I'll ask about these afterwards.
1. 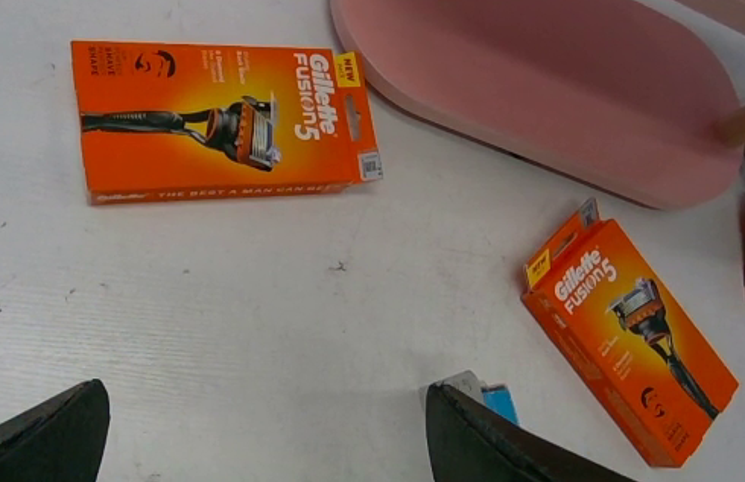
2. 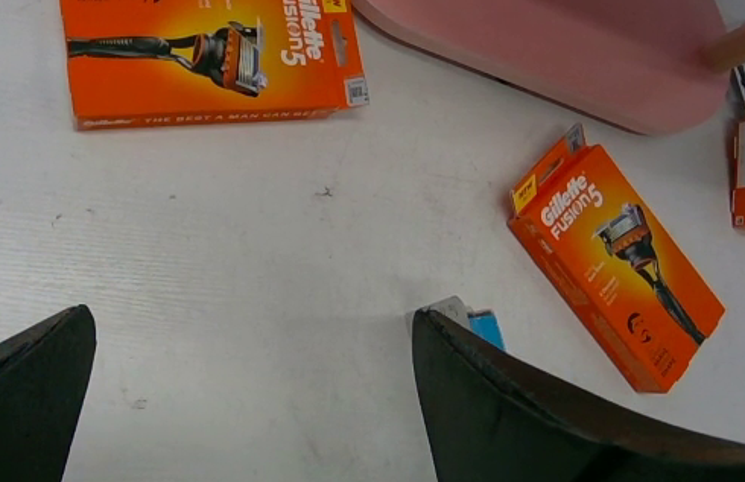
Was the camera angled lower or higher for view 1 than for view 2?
Higher.

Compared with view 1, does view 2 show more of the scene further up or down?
Down.

